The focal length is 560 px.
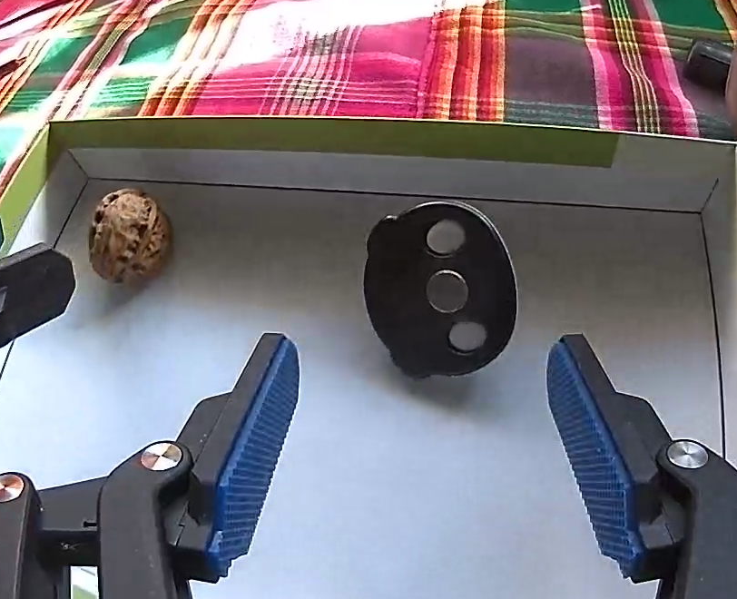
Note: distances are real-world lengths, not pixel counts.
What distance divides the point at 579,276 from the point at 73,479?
0.171 metres

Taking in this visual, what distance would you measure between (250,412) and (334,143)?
97mm

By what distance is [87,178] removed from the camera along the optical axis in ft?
0.693

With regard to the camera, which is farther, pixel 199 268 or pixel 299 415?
pixel 199 268

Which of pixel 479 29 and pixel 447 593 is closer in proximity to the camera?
pixel 447 593

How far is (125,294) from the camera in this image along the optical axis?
0.183 m

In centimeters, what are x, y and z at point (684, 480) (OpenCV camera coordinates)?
(4.6, 2.9, 7.1)

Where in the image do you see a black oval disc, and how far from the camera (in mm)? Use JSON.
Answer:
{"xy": [439, 292], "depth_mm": 143}

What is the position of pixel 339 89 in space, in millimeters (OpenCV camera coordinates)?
(-13, -84, 215)

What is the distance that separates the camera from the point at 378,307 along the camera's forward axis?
15.0 centimetres

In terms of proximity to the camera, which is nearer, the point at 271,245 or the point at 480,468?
the point at 480,468

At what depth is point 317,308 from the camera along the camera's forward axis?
0.557 ft

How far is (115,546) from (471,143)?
0.135 meters

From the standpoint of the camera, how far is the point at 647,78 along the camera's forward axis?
0.194 metres

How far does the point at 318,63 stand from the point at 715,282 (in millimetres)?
180

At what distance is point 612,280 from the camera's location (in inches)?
6.17

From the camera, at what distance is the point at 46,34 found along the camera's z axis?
0.293 metres

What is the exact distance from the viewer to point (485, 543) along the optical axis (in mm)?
132
